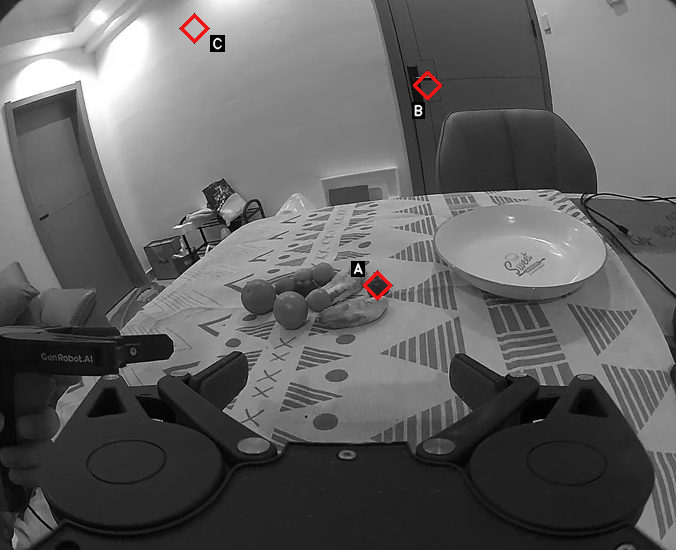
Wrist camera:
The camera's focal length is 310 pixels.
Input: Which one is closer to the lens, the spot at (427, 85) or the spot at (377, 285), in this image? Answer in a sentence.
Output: Comparing the spot at (427, 85) with the spot at (377, 285), the nearer to the camera is the spot at (377, 285).
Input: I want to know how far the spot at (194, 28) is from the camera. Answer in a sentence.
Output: The spot at (194, 28) has a depth from the camera of 1.42 m.
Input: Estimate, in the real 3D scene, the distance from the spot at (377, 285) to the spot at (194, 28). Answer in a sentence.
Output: Taking depth into account, the spot at (377, 285) and the spot at (194, 28) are 2.26 m apart.
